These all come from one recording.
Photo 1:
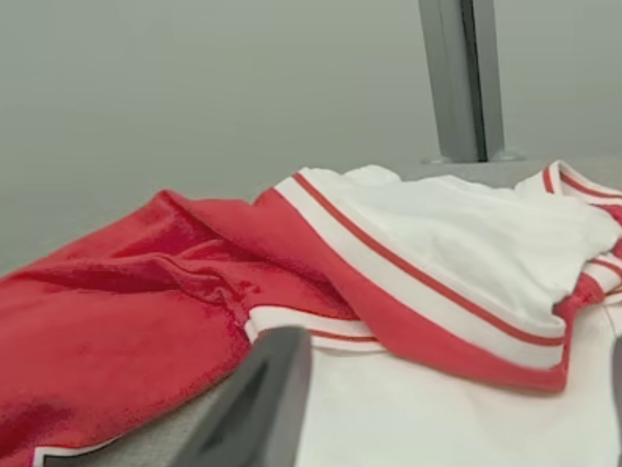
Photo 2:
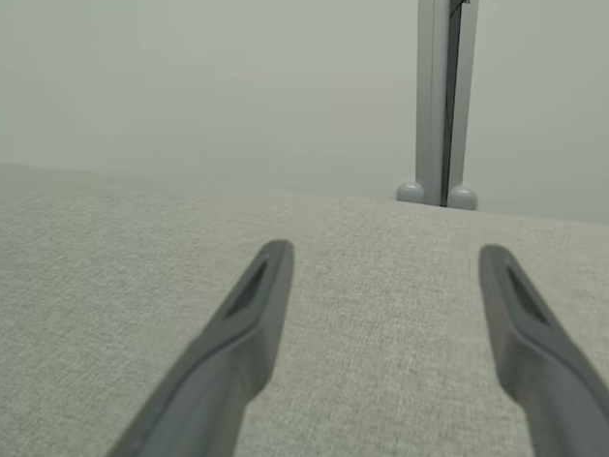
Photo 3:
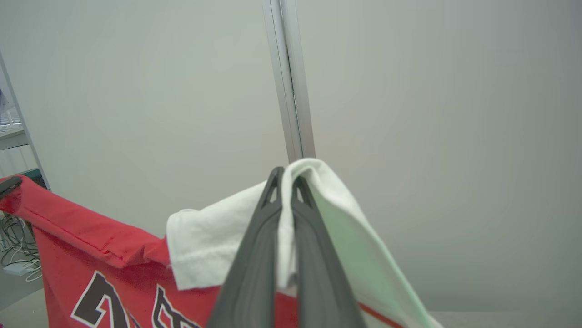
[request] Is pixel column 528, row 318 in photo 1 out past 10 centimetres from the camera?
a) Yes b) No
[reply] a
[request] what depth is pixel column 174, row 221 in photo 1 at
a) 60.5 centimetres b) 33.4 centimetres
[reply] b
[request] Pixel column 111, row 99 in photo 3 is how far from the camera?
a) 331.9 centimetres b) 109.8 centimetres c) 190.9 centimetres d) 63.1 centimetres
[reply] d
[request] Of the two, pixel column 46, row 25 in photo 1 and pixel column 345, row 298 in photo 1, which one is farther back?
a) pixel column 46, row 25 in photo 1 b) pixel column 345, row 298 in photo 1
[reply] a
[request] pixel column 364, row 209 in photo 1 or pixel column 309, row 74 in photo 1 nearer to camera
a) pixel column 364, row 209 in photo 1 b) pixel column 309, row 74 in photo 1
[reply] a
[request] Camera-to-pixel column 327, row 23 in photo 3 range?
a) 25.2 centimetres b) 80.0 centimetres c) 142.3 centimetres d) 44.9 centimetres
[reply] d
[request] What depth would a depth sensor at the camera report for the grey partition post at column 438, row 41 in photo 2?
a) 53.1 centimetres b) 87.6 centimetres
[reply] a
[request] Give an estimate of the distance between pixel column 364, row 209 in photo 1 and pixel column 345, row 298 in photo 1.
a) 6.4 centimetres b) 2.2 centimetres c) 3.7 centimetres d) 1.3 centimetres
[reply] c
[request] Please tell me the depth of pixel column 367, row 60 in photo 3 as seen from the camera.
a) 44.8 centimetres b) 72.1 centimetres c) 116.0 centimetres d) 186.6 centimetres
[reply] a
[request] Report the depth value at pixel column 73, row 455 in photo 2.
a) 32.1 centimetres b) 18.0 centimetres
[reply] b
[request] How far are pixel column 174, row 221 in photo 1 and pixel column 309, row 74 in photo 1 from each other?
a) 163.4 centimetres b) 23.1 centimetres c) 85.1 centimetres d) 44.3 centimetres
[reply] d
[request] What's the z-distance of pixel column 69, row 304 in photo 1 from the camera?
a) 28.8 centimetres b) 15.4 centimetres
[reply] a
